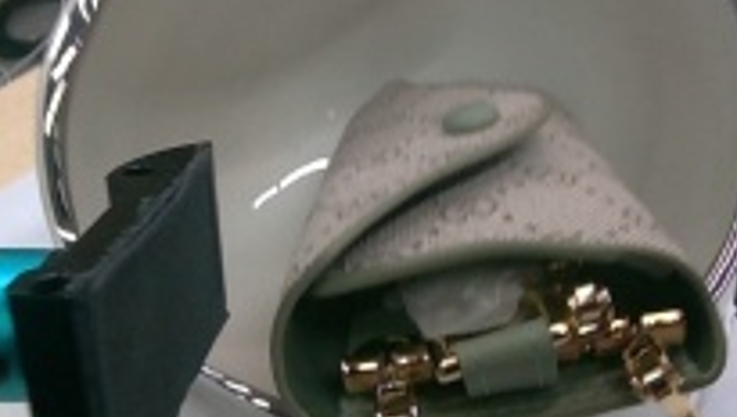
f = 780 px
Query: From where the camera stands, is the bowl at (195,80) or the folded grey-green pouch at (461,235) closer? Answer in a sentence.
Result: The folded grey-green pouch is closest.
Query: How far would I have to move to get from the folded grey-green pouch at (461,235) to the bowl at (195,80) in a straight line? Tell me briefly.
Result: About 3.1 inches, straight-line.
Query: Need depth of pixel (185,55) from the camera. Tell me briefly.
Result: Around 6.2 inches.
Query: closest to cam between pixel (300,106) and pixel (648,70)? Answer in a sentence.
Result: It looks like pixel (648,70) is nearer.
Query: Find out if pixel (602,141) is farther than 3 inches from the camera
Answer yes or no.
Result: Yes.
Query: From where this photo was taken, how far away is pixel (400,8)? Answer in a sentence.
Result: Pixel (400,8) sits about 7.9 inches away.
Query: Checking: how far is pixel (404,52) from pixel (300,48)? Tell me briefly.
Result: Roughly 1.2 inches.
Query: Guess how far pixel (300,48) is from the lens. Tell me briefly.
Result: 7.4 inches or so.
